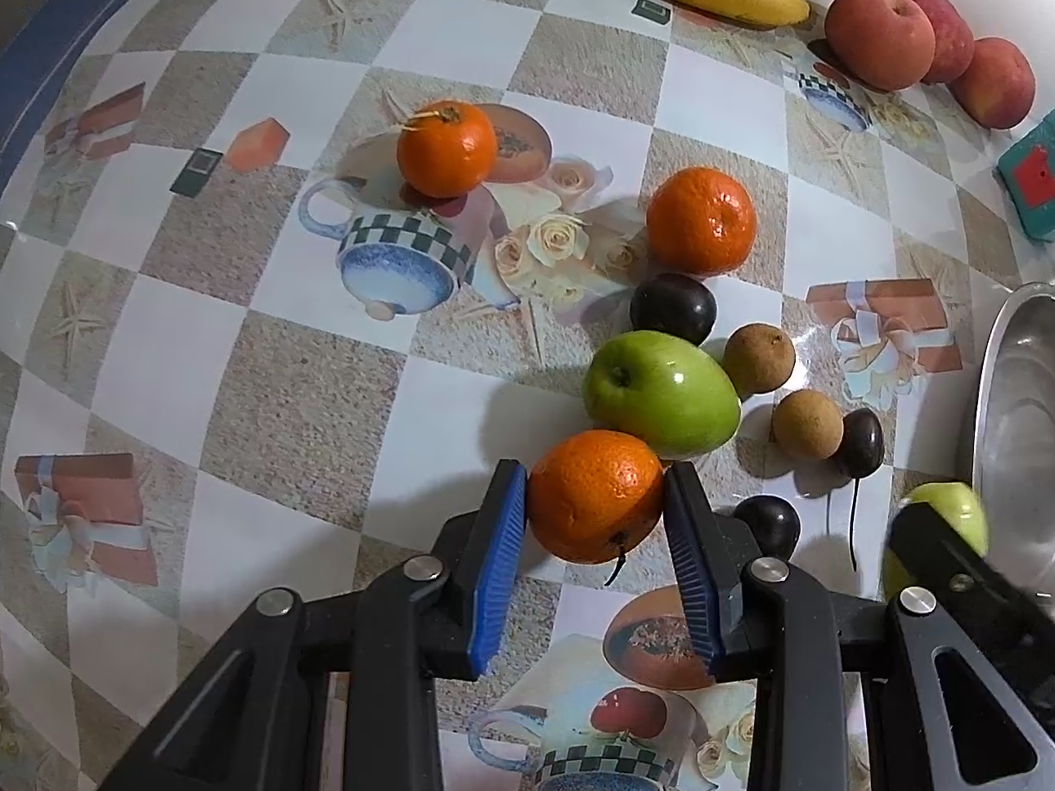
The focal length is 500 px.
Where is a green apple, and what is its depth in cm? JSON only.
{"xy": [655, 387], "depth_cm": 13.3}
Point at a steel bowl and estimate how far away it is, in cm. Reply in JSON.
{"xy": [1014, 460], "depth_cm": 20.2}
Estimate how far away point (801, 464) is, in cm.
17.8
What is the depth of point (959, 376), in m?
0.207
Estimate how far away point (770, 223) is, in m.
0.205
